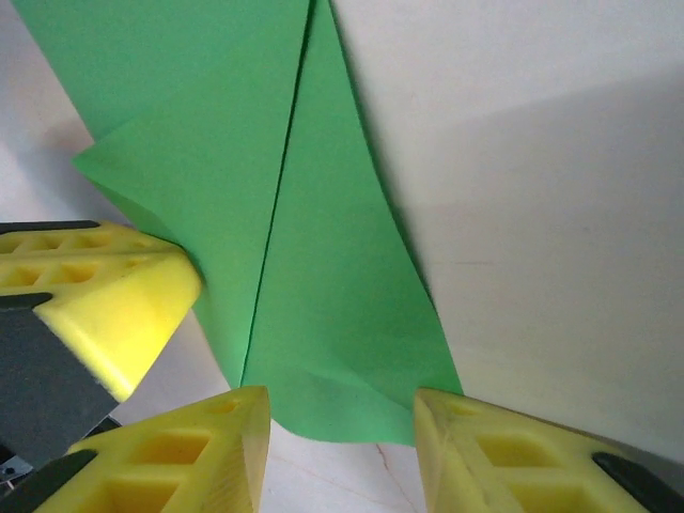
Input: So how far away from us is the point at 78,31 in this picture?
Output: ~11.0 cm.
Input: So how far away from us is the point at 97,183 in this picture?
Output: ~13.4 cm.
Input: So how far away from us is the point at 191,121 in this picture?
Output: ~9.6 cm.
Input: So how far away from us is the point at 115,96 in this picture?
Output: ~11.3 cm.
